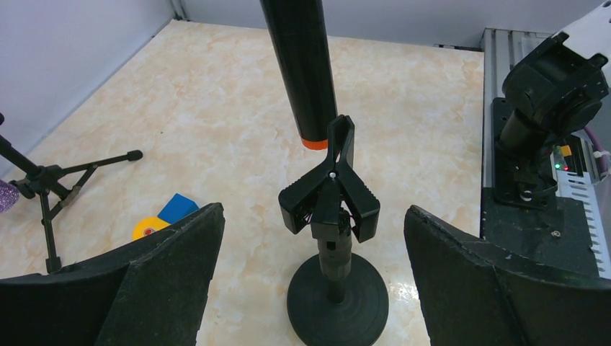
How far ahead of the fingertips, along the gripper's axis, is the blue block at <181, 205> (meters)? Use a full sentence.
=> For the fingertips to be even with the blue block at <181, 205>, the arm must advance 0.141 meters.
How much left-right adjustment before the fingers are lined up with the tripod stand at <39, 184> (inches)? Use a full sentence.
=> Laterally, the tripod stand at <39, 184> lies away from the gripper tips by 13.6 inches left.
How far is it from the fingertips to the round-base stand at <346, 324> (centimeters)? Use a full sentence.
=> The round-base stand at <346, 324> lies roughly 22.0 centimeters from the fingertips.
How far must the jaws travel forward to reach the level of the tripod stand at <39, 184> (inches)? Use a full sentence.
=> The along-axis distance from the fingertips to the tripod stand at <39, 184> works out to 6.3 inches.
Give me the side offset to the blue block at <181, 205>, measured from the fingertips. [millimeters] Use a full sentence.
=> The left/right gap between the gripper fingers and the blue block at <181, 205> measures 165 millimeters left.
